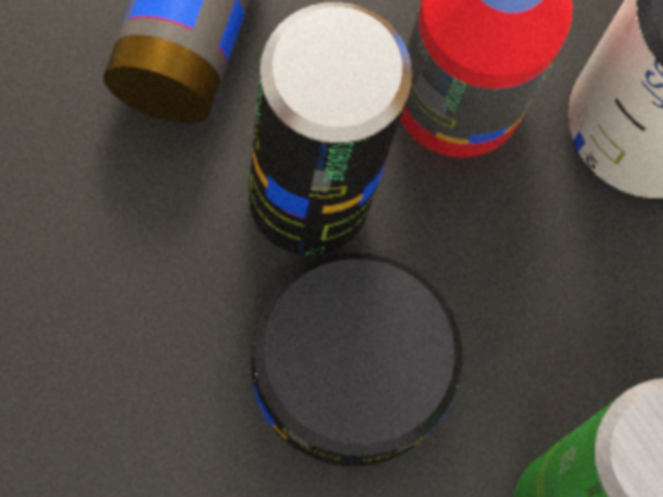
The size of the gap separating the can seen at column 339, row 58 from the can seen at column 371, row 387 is 1 cm.
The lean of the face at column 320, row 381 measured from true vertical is 90°.
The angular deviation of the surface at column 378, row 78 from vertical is 90°.
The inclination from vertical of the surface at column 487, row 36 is 34°.
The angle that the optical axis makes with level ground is 71°.
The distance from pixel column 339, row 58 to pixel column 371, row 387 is 14 cm.
